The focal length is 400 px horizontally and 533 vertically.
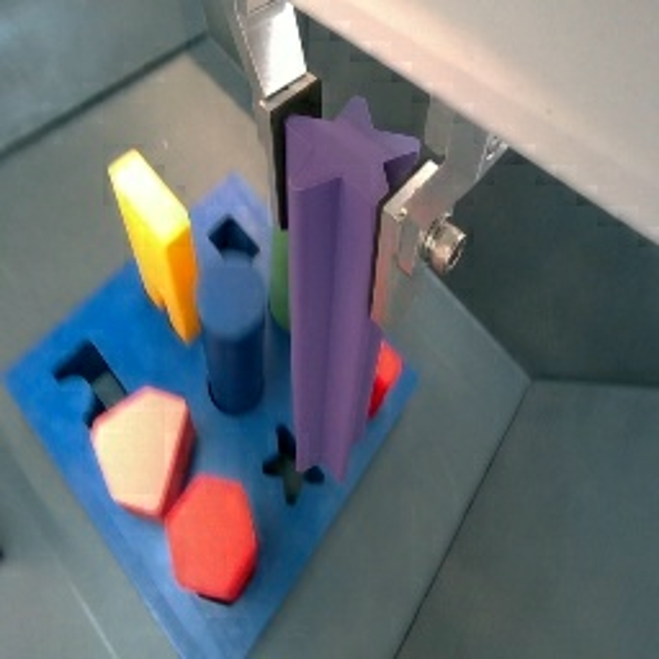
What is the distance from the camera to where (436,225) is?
104 mm

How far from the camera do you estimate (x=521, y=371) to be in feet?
1.377

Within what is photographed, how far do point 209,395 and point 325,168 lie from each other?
0.221m

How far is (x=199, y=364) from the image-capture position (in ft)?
1.036

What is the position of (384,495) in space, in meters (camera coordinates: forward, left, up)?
(0.353, -0.055, -0.110)

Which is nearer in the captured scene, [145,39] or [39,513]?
[39,513]

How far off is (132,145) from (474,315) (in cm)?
40.2

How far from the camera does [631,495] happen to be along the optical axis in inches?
11.48

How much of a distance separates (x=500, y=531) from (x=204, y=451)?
24.1 centimetres

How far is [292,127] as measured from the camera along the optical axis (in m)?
0.129

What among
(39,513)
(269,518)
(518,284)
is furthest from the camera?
(518,284)

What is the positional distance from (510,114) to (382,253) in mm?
49

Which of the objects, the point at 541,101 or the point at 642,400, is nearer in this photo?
the point at 541,101

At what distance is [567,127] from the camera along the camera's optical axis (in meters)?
0.064

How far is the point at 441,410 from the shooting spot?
0.390 m

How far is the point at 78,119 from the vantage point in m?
0.444

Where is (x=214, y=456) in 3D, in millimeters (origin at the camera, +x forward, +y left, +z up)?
(293, 78, -70)

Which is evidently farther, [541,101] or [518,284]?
[518,284]

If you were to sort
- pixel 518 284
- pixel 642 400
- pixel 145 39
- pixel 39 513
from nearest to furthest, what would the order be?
1. pixel 39 513
2. pixel 642 400
3. pixel 518 284
4. pixel 145 39

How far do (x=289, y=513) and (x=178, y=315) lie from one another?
13.5 centimetres

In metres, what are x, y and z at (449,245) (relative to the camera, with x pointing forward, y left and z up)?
(0.105, -0.033, 0.016)

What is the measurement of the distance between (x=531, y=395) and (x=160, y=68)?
1.672 ft

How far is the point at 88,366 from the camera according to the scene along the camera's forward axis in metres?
0.325
